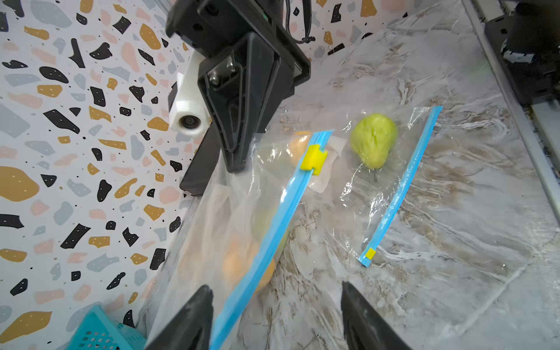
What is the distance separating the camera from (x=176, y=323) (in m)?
0.071

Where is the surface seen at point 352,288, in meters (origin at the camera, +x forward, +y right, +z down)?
(0.089, 0.034, 0.045)

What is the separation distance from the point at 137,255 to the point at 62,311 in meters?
0.156

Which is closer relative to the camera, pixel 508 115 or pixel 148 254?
pixel 508 115

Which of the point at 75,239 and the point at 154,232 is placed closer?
the point at 75,239

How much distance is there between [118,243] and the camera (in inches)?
19.66

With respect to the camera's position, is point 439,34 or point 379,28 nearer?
point 439,34

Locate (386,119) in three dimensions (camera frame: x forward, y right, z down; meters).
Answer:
(0.321, 0.179, -0.096)

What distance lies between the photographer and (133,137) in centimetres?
55.1

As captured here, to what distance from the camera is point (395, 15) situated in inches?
21.16

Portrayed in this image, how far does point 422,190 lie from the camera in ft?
0.952

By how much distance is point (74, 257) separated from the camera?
433 millimetres

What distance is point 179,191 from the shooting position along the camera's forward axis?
2.098 feet

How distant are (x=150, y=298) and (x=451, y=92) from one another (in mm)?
771

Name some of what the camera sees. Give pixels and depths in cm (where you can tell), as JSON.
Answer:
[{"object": "yellow slider", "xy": [315, 159], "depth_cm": 10.7}, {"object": "blue zip strip", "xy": [273, 227]}]

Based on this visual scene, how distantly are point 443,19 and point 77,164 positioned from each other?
2.901 ft

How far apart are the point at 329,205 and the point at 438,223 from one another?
155 mm

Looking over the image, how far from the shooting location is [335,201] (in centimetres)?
35.8
